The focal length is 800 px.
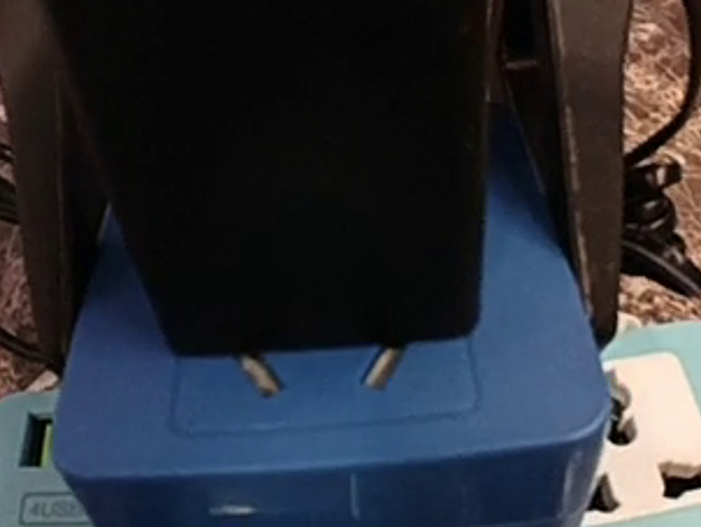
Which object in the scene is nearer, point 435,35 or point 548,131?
point 435,35

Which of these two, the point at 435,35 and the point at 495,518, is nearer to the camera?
the point at 435,35

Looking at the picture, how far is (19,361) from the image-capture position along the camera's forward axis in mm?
203

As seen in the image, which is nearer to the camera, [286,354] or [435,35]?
[435,35]

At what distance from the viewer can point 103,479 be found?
7.7 centimetres

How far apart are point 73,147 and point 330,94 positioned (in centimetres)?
4.7

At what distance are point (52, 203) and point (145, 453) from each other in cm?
3.4

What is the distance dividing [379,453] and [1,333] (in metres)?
0.149

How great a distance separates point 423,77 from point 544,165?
0.039 meters

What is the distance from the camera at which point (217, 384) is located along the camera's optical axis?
3.31 inches

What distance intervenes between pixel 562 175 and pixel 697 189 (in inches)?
6.28

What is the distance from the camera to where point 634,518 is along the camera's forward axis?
0.423 ft

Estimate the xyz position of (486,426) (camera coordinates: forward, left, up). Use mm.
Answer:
(77, -13, -16)

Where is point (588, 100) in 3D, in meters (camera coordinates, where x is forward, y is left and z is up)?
(0.092, -0.029, 0.019)

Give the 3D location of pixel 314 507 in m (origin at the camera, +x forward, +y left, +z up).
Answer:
(0.080, 0.004, -0.025)

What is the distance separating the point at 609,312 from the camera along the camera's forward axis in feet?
0.300

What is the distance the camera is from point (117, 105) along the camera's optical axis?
6.4 centimetres

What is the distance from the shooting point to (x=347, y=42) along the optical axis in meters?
0.061

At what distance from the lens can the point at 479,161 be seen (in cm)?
7.0

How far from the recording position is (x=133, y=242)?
75mm

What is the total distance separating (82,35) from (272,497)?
4.8 cm
